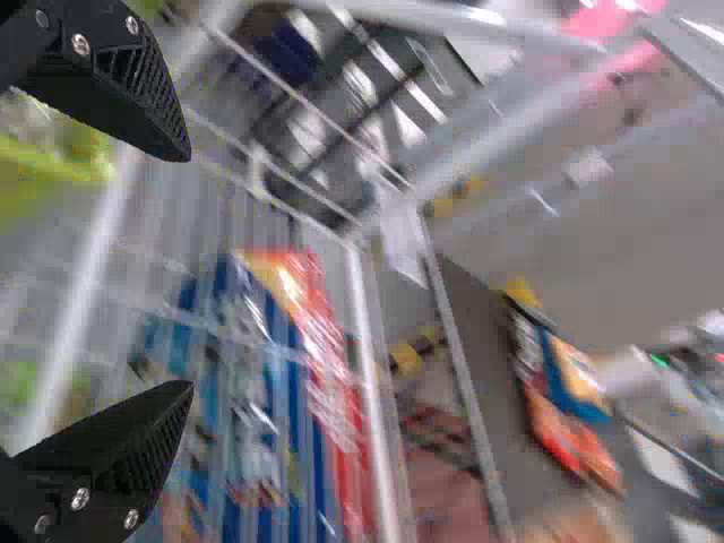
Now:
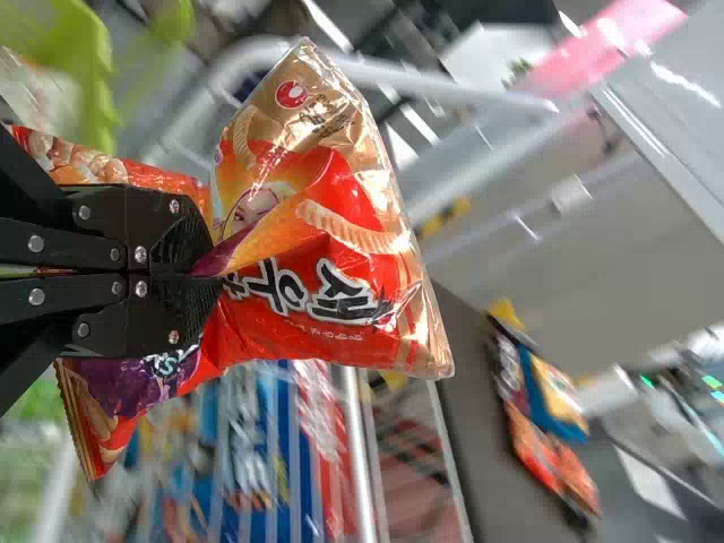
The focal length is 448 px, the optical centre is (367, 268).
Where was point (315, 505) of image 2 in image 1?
[329, 501]
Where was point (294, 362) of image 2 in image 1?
[305, 341]
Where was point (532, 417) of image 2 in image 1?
[551, 399]
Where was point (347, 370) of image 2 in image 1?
[363, 352]
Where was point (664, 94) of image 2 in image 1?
out of view
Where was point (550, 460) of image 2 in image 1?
[570, 442]
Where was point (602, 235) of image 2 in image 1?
[624, 210]
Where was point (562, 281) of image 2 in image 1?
[581, 258]
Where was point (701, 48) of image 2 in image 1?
out of view
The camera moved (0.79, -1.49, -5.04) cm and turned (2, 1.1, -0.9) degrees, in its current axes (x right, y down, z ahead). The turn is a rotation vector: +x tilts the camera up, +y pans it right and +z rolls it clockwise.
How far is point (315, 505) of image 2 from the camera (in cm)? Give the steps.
Match in image 1: (329, 501)
Lens distortion: small
With the camera's turn undone = (329, 501) rotated by (-2, -1.1, 0.9) degrees = (316, 521)
Disparity in y = 521 - 505 = 16 px
Pixels from centre = 521 - 268 = 253 px
Depth = (focal length · move down - pixels from centre · move ahead) / disparity = (448 · (-1.49) - 253 · (-5.04)) / 16 = (-667.52 - (-1275.12)) / 16 = 607.6 / 16 = 38.0 cm
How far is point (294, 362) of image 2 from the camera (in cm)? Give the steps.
Match in image 1: (305, 341)
Lens distortion: small
With the camera's turn undone = (305, 341) rotated by (-2, -1.1, 0.9) degrees = (295, 356)
Disparity in y = 356 - 362 = -6 px, too small to triangulate
Depth by eye ≈ 44.9 cm
